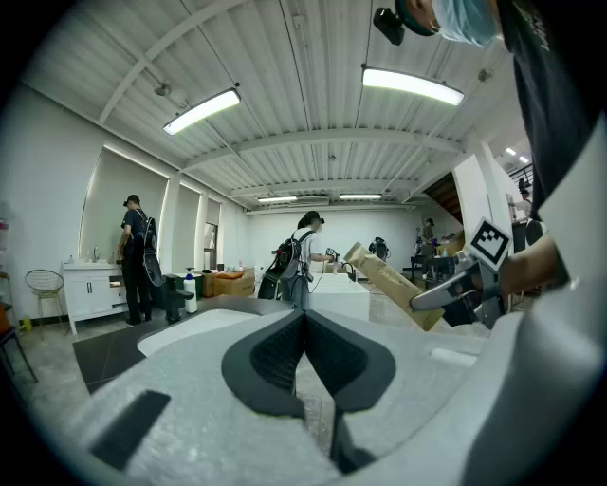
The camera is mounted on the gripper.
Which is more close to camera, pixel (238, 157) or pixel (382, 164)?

pixel (238, 157)

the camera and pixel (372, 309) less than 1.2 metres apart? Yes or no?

no

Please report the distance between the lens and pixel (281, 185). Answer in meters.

~3.93 metres

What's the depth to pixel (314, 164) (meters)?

~3.06 metres

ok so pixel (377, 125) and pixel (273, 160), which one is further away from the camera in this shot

pixel (273, 160)

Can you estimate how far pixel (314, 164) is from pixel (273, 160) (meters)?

~0.92 metres

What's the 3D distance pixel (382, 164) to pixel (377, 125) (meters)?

~1.26 metres

